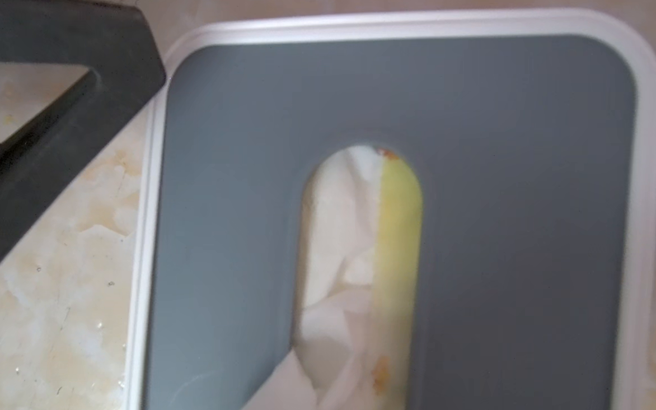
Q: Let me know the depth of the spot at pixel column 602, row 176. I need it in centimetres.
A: 9.7
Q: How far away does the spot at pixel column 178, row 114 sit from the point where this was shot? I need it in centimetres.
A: 10.4
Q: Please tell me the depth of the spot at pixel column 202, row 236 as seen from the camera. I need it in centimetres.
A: 9.9
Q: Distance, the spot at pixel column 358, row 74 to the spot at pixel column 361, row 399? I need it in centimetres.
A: 7.7
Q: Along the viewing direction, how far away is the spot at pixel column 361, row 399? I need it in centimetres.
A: 9.4
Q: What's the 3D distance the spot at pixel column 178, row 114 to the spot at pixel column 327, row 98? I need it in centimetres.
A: 4.2
